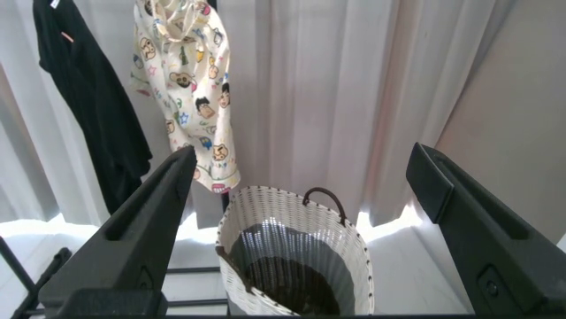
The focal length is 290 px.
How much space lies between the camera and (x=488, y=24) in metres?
1.038

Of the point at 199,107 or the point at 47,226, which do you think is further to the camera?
the point at 47,226

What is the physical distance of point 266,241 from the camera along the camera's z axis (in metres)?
1.012

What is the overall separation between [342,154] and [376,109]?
215mm

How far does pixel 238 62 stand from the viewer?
95.8 cm

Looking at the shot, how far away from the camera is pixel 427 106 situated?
3.813 feet

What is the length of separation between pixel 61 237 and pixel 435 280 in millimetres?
1610

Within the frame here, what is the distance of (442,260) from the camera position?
3.960 ft

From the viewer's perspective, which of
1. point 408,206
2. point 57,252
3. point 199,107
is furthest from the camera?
point 408,206

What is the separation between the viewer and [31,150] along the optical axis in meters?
1.144

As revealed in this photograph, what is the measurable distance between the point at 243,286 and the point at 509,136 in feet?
3.236

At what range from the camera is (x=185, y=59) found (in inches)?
22.84

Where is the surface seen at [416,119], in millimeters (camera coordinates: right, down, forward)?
(560, -160, 1176)

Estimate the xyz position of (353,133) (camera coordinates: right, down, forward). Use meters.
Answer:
(0.279, -0.095, 1.106)

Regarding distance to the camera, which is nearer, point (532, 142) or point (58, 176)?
point (532, 142)

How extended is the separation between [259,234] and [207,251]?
1.154 ft

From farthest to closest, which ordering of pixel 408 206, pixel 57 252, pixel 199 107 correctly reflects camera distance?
pixel 408 206, pixel 57 252, pixel 199 107

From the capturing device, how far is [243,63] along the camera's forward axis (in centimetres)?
95.8

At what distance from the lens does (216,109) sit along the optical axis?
1.904 ft

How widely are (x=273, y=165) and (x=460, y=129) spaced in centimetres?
79.8

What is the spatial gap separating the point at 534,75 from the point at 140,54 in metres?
1.178

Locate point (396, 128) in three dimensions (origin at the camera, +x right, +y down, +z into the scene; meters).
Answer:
(0.470, -0.122, 1.162)
